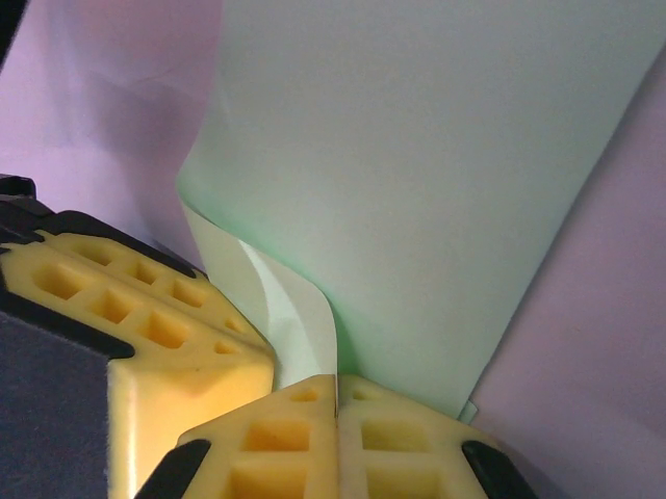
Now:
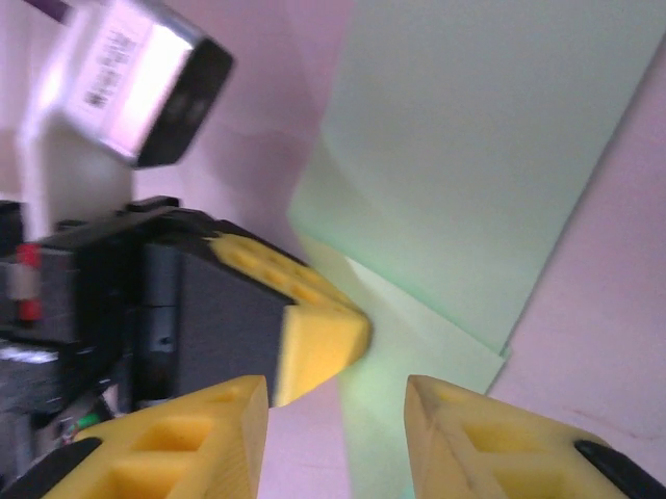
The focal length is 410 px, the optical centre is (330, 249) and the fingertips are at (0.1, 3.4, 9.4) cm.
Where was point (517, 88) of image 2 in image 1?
out of view
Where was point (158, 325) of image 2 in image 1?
out of view
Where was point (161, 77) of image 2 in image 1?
out of view
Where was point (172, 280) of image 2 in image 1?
out of view
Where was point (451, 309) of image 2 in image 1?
[392, 341]
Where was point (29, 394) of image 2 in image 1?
out of view
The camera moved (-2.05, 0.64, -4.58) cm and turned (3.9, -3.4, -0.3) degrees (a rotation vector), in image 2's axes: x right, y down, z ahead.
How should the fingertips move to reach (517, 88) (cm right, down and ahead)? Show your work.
Match in image 1: out of view, so can't triangulate
Depth by eye: about 11.3 cm
Right of the camera = (x - centre x) * depth / focal length = (517 - 330) * 11.3 / 410 = 5.2 cm
Down from the camera = (y - centre y) * depth / focal length = (88 - 249) * 11.3 / 410 = -4.4 cm
Offset = (right, down, depth) - fingertips = (5.2, -4.4, 11.3) - (0.1, 3.4, 9.4) = (5.1, -7.8, 1.9) cm
Between the fingers? no
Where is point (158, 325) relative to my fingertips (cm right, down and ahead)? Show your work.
Match in image 1: out of view, so can't triangulate
Depth by eye: about 12.5 cm
Right of the camera = (x - centre x) * depth / focal length = (158 - 330) * 12.5 / 410 = -5.2 cm
Down from the camera = (y - centre y) * depth / focal length = (325 - 249) * 12.5 / 410 = 2.3 cm
Offset = (right, down, depth) - fingertips = (-5.2, 2.3, 12.5) - (0.1, 3.4, 9.4) = (-5.3, -1.1, 3.1) cm
Between the fingers? no
